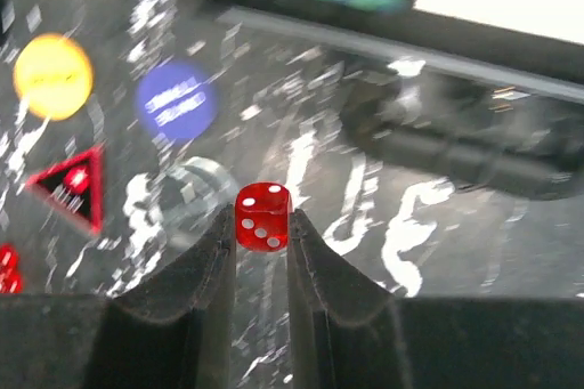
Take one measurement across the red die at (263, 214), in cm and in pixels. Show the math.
Real span ≈ 2.2 cm
Endpoints: (263, 183), (263, 250)
Apparent span = 250 - 183 = 67 px
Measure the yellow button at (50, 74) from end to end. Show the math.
Real span ≈ 4.9 cm
Endpoints: (24, 48), (82, 105)
Apparent span = sqrt((82 - 24)^2 + (105 - 48)^2) = 81 px
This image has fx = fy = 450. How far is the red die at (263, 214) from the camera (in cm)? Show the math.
Depth = focal length * real span / apparent span = 450 * 2.2 / 67 = 14.8 cm
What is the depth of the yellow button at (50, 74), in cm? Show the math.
Depth = focal length * real span / apparent span = 450 * 4.9 / 81 = 27.2 cm
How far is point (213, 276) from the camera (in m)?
0.089
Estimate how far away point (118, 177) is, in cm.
29.2
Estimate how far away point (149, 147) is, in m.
0.282
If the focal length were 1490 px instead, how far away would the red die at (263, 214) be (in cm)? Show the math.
Depth = focal length * real span / apparent span = 1490 * 2.2 / 67 = 48.9 cm
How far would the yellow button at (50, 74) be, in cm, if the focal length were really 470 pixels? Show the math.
Depth = focal length * real span / apparent span = 470 * 4.9 / 81 = 28.4 cm
